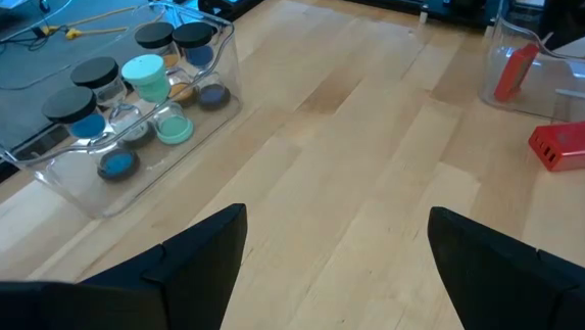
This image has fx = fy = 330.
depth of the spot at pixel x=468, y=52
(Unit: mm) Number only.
484
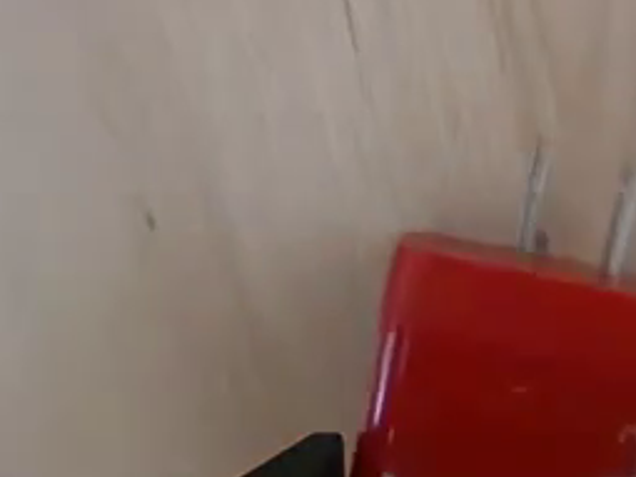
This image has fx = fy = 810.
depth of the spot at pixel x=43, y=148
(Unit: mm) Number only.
132
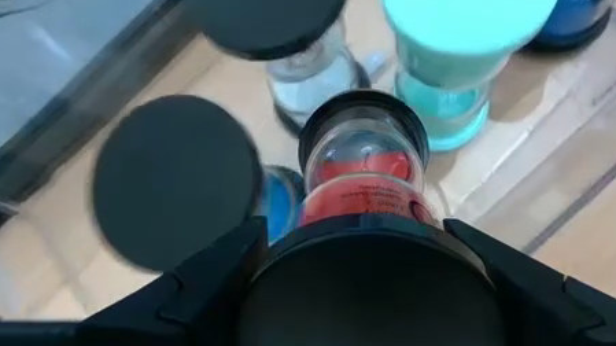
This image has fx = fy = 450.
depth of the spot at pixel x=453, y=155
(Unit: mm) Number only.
200
